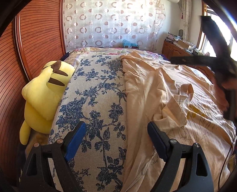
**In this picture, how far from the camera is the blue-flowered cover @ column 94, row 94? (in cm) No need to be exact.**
It's about 18 cm away.

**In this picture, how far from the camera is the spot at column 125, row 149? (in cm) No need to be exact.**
It's about 11 cm away.

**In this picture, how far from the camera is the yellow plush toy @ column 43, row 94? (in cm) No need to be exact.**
It's about 25 cm away.

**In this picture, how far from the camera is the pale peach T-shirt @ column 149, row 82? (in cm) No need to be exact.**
It's about 19 cm away.

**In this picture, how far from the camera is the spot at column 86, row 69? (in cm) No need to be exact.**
It's about 24 cm away.

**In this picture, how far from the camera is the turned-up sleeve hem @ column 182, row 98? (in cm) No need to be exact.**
It's about 15 cm away.

